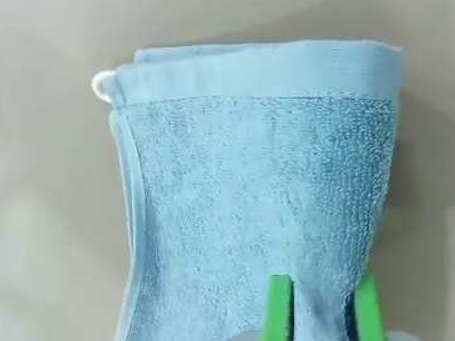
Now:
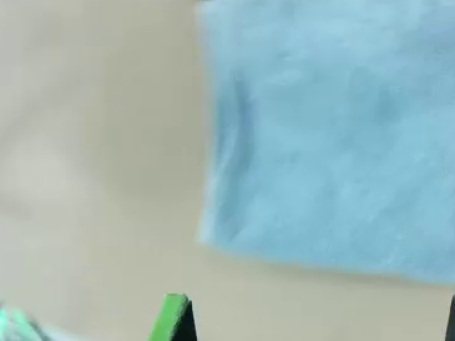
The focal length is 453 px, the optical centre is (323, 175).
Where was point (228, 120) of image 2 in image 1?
[141, 239]
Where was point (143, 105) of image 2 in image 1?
[75, 211]
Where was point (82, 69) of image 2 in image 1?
[21, 170]
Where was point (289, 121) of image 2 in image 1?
[194, 246]
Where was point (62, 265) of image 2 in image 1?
out of view
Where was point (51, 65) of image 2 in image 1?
out of view
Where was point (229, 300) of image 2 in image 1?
out of view
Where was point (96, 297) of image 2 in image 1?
out of view
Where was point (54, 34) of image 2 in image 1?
out of view
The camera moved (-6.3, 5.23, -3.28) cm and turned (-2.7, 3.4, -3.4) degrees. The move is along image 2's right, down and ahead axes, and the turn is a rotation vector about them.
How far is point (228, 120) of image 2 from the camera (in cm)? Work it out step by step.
Same point in image 1: (141, 239)
Lens distortion: too large to triangulate
Estimated depth: about 27.2 cm
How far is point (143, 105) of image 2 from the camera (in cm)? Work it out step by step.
Same point in image 1: (75, 211)
Lens distortion: too large to triangulate
Estimated depth: about 31.0 cm
